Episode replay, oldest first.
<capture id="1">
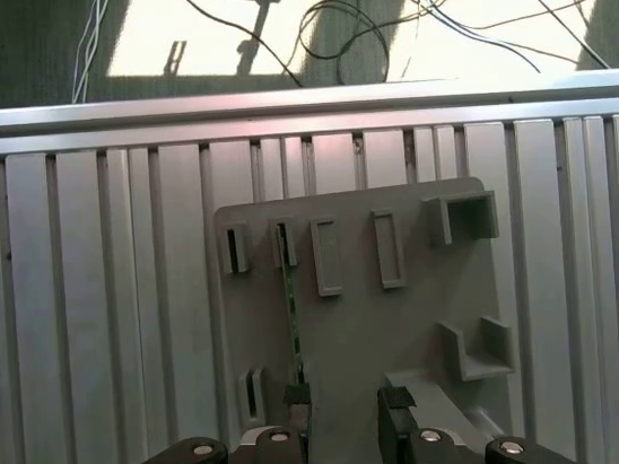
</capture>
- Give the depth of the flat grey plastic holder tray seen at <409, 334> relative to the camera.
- around 13.2 inches
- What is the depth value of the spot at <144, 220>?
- around 13.6 inches
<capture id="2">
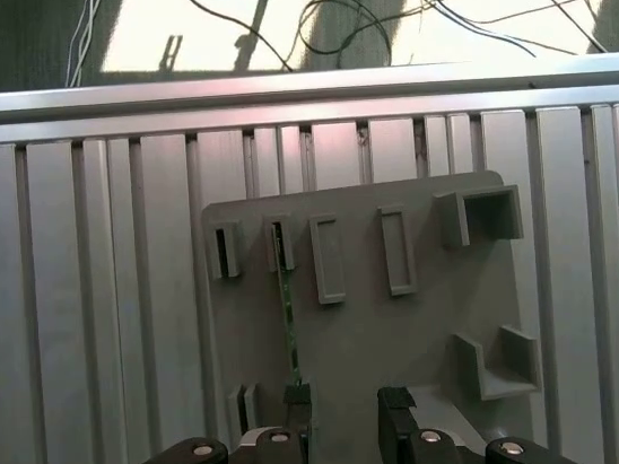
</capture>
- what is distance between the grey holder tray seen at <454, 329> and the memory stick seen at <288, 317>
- around 4.4 inches
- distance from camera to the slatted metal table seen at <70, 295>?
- around 12.1 inches
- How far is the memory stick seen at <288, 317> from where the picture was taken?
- around 11.5 inches
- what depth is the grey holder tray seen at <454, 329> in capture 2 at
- around 11.8 inches
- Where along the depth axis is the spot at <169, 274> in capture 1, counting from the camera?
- around 13.6 inches
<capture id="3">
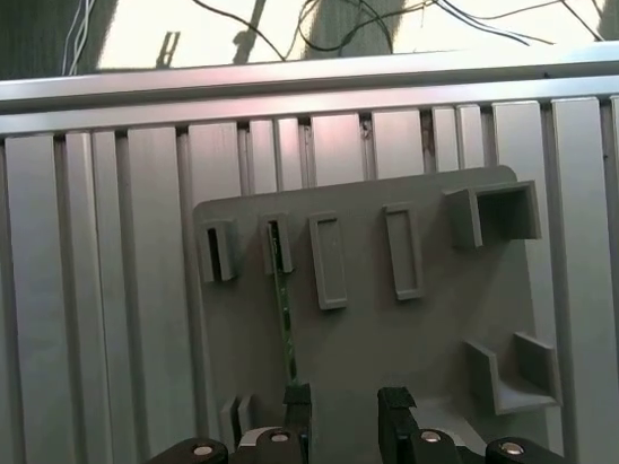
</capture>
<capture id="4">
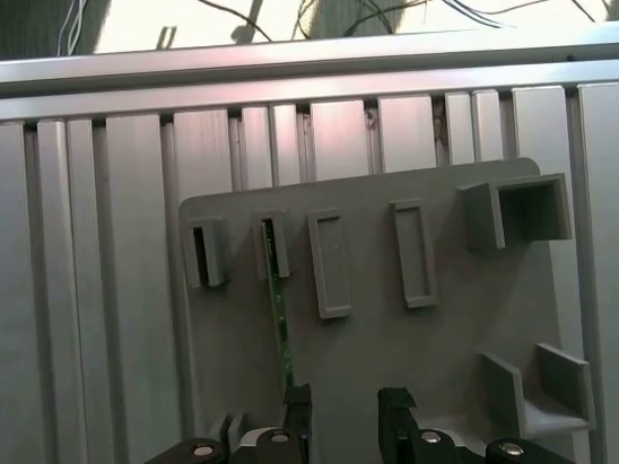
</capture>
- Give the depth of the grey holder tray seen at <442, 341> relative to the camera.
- around 9.8 inches
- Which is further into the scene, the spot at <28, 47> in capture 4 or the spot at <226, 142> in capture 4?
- the spot at <28, 47> in capture 4
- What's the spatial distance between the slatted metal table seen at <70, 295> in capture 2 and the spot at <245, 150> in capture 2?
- around 6.2 inches
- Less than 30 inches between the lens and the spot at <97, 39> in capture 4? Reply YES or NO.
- NO
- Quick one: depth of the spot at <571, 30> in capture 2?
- around 45.1 inches
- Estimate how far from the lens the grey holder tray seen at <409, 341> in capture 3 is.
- around 11.0 inches
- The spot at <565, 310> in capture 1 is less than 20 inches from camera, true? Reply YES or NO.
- YES
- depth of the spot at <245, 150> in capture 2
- around 12.4 inches
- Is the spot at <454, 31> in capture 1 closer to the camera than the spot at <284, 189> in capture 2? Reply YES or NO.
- NO
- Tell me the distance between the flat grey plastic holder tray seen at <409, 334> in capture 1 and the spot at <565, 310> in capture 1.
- around 4.9 inches
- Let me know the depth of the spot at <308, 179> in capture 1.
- around 13.7 inches
